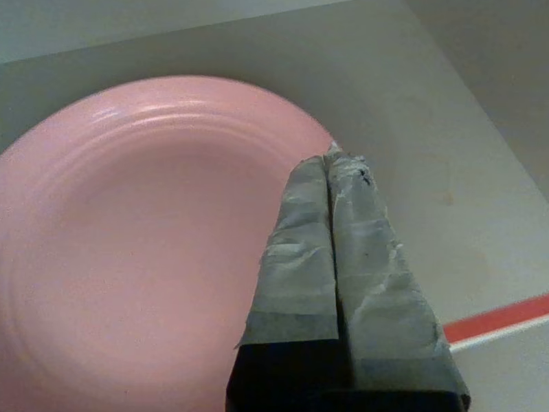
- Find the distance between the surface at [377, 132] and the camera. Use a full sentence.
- The range from the camera to the surface at [377, 132] is 271 millimeters.
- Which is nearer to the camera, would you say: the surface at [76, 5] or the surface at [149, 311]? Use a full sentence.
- Weighing the surface at [76, 5] against the surface at [149, 311] for camera distance, the nearer is the surface at [149, 311].
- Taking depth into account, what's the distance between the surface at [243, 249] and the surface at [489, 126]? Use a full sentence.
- A string stretched from the surface at [243, 249] to the surface at [489, 126] would measure 169 millimeters.
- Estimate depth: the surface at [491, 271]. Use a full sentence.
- The range from the camera to the surface at [491, 271] is 220 millimeters.
